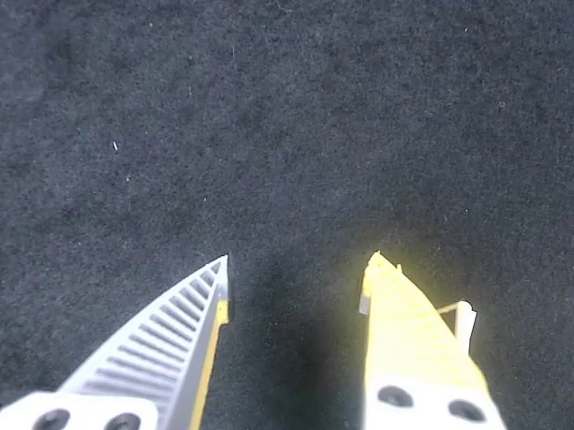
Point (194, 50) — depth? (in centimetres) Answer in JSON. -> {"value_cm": 15.6}
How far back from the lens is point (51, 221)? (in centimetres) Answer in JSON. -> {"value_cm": 14.5}
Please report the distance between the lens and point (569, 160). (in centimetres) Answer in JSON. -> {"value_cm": 18.1}
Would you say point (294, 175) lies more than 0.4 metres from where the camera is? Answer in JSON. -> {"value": false}
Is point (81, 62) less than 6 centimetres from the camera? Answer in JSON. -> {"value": false}
